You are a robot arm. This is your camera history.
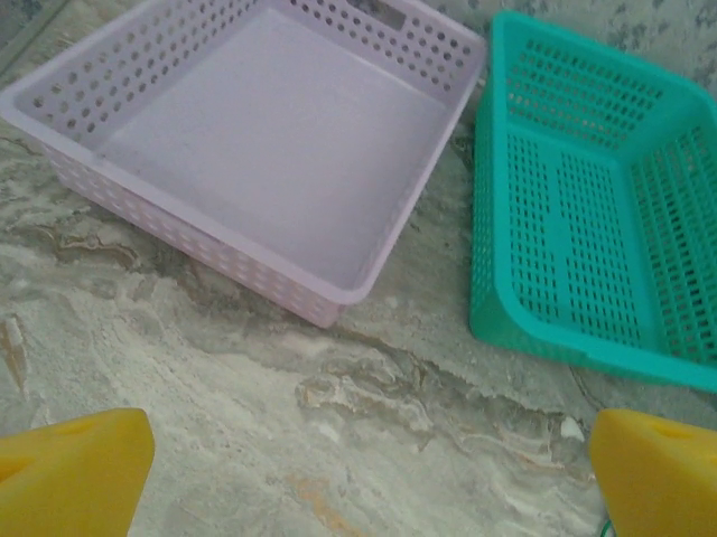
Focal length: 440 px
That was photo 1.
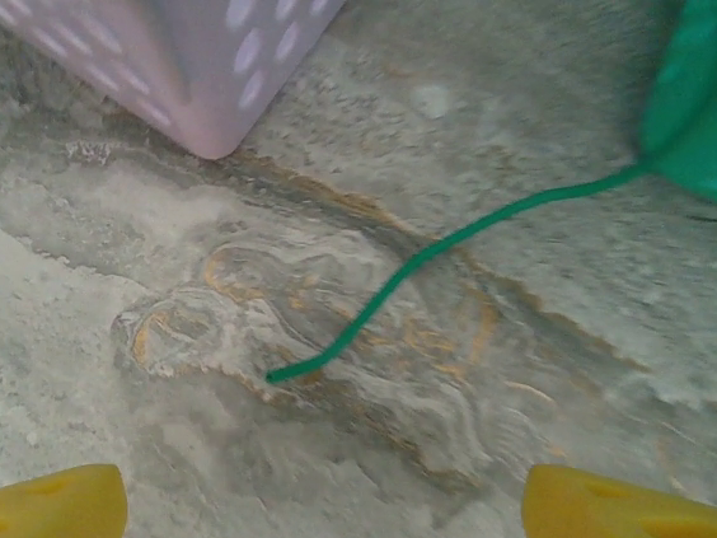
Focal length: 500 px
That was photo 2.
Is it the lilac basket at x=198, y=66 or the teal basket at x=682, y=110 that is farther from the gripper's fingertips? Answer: The teal basket.
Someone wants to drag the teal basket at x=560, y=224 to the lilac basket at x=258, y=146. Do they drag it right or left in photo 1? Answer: Left.
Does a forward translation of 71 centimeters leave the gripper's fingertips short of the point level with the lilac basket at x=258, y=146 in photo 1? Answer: Nope.
